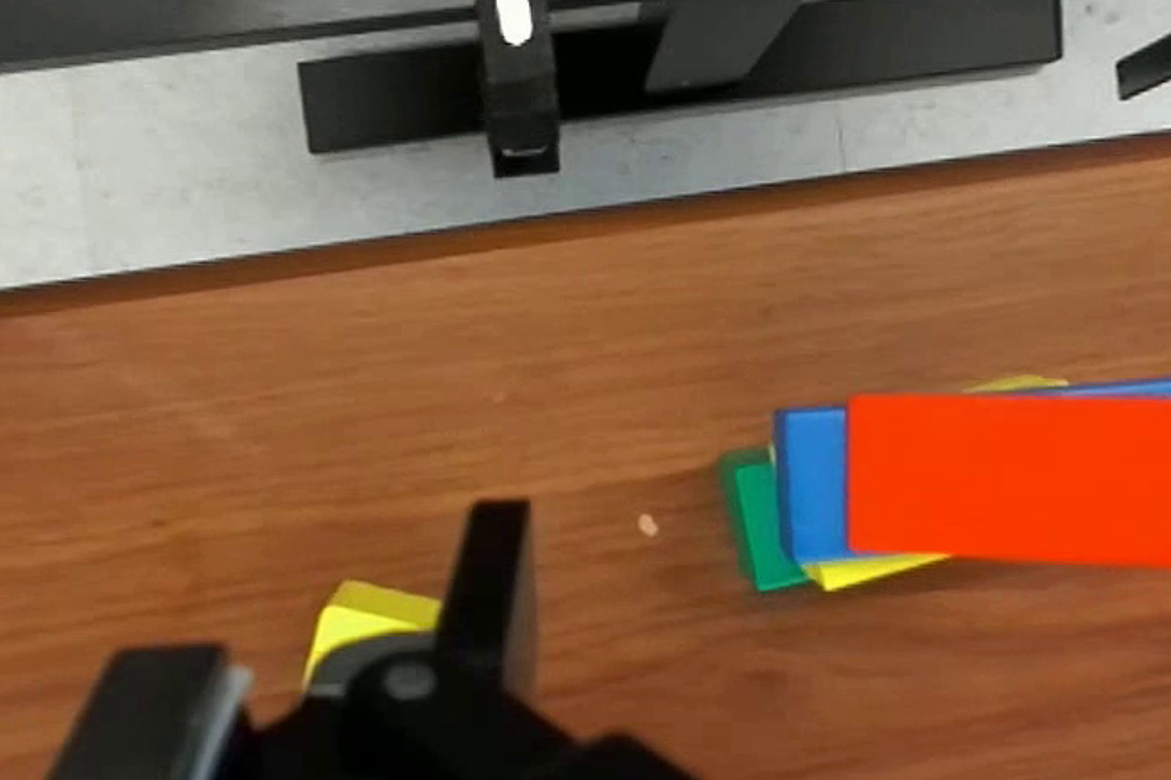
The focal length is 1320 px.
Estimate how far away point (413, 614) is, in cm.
30.6
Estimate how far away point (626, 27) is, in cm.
101.4
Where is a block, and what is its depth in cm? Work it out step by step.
Pixel: (1028, 479)
Endpoints: (1032, 560), (1036, 397)
Size in pixels = √((1036 − 1032)² + (560 − 397)²) = 163 px
Real size ≈ 3.0 cm
Depth = focal length × real size / size in pixels = 1320 × 3.0 / 163 = 24.3 cm
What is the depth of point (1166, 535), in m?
0.24
